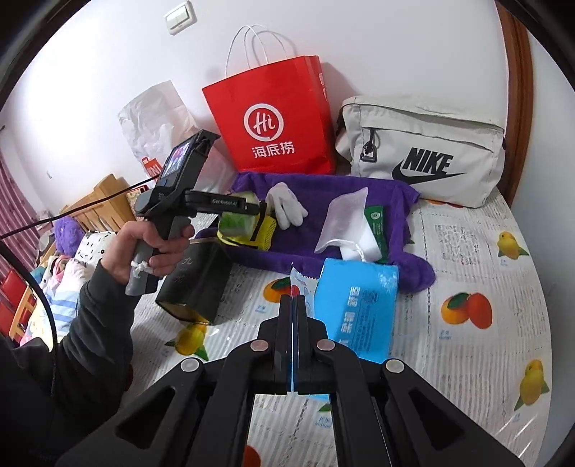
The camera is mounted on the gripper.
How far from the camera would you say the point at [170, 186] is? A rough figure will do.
Approx. 9 inches.
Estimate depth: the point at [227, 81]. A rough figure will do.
Approx. 13 inches.
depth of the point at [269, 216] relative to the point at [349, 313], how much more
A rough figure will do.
Approx. 7 inches.
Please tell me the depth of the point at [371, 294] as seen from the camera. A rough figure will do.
Approx. 8 inches.
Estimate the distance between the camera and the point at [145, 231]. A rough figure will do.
Approx. 9 inches.
